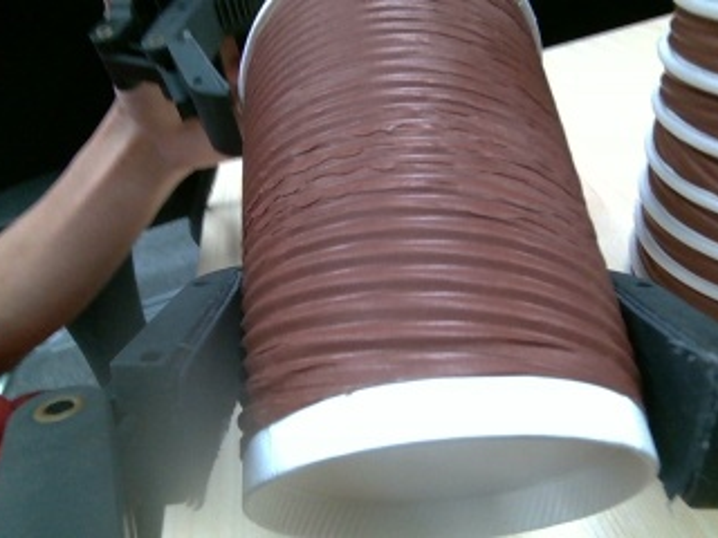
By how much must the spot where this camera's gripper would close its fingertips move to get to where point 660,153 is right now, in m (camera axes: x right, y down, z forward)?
(0.077, -0.040, 0.028)

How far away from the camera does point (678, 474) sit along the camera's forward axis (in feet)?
0.23

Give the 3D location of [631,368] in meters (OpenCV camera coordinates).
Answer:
(0.039, 0.014, 0.068)

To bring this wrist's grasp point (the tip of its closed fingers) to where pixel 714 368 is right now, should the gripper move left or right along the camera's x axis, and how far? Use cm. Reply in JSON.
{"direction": "right", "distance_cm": 3.5}

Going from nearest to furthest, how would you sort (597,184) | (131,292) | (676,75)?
(676,75), (597,184), (131,292)

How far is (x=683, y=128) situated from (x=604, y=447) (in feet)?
0.34

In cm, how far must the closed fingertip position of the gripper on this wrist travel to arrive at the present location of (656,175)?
9.2

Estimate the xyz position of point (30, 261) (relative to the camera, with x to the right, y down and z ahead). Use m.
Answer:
(-0.220, -0.005, 0.330)

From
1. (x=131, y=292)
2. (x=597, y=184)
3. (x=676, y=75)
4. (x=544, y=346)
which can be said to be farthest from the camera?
(x=131, y=292)

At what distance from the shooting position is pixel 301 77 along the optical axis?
0.08m

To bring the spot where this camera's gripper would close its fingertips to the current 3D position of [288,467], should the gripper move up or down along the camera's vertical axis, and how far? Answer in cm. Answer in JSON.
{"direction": "down", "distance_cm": 1.7}

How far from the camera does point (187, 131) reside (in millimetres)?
287

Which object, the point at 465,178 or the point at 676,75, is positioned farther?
the point at 676,75

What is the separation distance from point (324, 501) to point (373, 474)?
0.01 m

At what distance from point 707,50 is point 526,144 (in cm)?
7.3

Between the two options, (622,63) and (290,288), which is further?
(622,63)

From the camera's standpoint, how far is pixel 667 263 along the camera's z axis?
14.6cm

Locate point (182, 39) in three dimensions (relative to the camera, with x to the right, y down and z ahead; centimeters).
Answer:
(-6.1, -7.9, 16.9)

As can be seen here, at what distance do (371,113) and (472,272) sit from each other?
30 mm

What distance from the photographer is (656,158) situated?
5.60 inches

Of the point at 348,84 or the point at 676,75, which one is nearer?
the point at 348,84

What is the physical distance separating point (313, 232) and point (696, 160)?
11.3cm

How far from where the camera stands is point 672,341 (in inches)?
2.72

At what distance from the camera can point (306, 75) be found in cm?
8.3

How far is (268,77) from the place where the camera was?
91 mm

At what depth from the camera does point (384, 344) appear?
0.192ft
